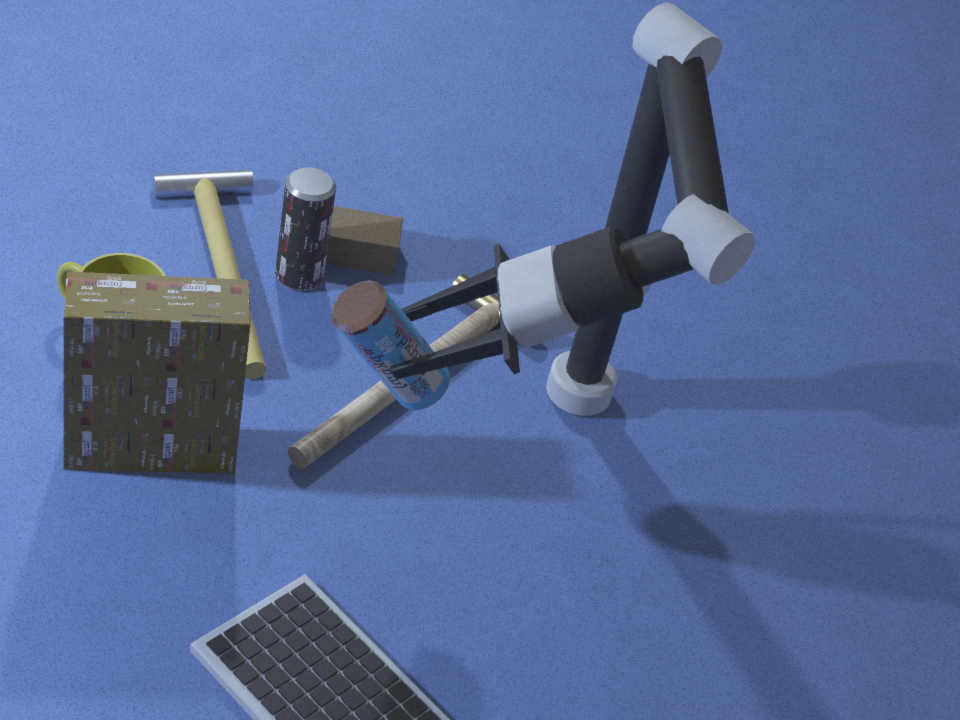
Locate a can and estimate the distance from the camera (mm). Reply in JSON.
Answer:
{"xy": [387, 342], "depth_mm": 1471}

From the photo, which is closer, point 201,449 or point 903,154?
point 201,449

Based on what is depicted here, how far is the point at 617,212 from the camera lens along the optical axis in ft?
5.346

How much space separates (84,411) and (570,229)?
671 mm

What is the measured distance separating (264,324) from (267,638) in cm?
41.7

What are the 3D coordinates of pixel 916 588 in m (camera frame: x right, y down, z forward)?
(0.432, 0.226, 1.705)

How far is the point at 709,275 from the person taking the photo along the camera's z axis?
55.36 inches

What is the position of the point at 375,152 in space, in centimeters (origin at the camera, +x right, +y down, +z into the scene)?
(-12.5, -24.8, 205.7)

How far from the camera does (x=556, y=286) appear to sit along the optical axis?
56.62 inches

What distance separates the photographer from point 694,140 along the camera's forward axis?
4.743ft

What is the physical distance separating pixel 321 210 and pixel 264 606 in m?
0.449

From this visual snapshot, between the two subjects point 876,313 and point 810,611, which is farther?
point 876,313

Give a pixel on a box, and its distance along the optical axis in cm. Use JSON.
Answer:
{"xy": [154, 372], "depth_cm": 155.2}

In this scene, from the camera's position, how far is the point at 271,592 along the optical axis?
156.9 centimetres

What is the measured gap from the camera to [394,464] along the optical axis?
1706 mm

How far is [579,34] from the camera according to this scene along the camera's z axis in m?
2.314

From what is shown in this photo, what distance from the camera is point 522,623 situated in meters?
1.592

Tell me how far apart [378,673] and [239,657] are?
0.399 ft

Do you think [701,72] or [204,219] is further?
[204,219]
